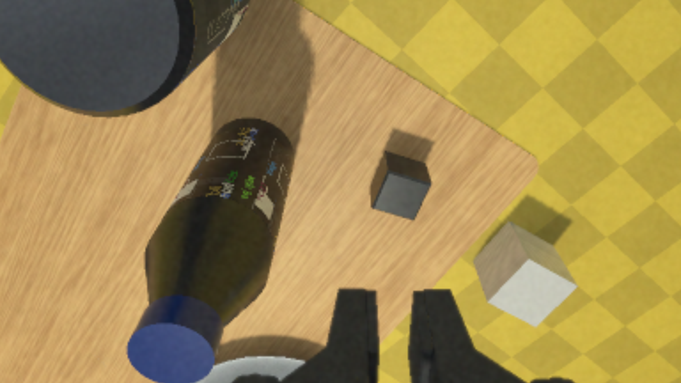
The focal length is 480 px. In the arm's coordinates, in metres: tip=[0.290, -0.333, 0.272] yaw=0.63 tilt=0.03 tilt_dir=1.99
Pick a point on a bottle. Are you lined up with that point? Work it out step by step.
Bottle: at (211, 250)
Where the gripper would land: (367, 77)
Offset right in the picture ~ -0.063 m
Offset up in the picture ~ -0.034 m
Picture right, in the arm's axes = (cos(yaw), sin(yaw)) = (cos(0.63), sin(0.63)) = (0.808, 0.589)
Picture up, in the arm's axes = (-sin(yaw), cos(yaw)) = (-0.589, 0.808)
Move = offset right * picture right + offset up * picture up = -0.063 * (0.808, 0.589) + (-0.034) * (-0.589, 0.808) = (-0.031, -0.065) m
Goal = tip + move = (0.290, -0.333) + (-0.031, -0.065) = (0.259, -0.398) m
Distance to move = sqrt((-0.031)**2 + (-0.065)**2) = 0.072 m
Lined up (within 0.02 m)? 0.072 >= 0.02, so no
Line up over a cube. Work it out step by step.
Cube: at (524, 273)
Where the gripper would land: (367, 77)
Offset right in the picture ~ 0.098 m
Offset up in the picture ~ -0.112 m
Picture right, in the arm's axes = (cos(yaw), sin(yaw)) = (cos(0.63), sin(0.63)) = (0.808, 0.589)
Picture up, in the arm's axes = (-sin(yaw), cos(yaw)) = (-0.589, 0.808)
Move = offset right * picture right + offset up * picture up = 0.098 * (0.808, 0.589) + (-0.112) * (-0.589, 0.808) = (0.145, -0.033) m
Goal = tip + move = (0.290, -0.333) + (0.145, -0.033) = (0.435, -0.366) m
Distance to move = sqrt(0.145**2 + (-0.033)**2) = 0.149 m
Lined up before moving (within 0.02 m)? 0.149 >= 0.02, so no
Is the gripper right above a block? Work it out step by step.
Block: at (399, 185)
Where the gripper would land: (367, 77)
Offset right in the picture ~ 0.020 m
Offset up in the picture ~ -0.056 m
Picture right, in the arm's axes = (cos(yaw), sin(yaw)) = (cos(0.63), sin(0.63)) = (0.808, 0.589)
Picture up, in the arm's axes = (-sin(yaw), cos(yaw)) = (-0.589, 0.808)
Move = offset right * picture right + offset up * picture up = 0.020 * (0.808, 0.589) + (-0.056) * (-0.589, 0.808) = (0.049, -0.033) m
Goal = tip + move = (0.290, -0.333) + (0.049, -0.033) = (0.339, -0.366) m
Distance to move = sqrt(0.049**2 + (-0.033)**2) = 0.059 m
Lined up (within 0.02 m)? 0.059 >= 0.02, so no
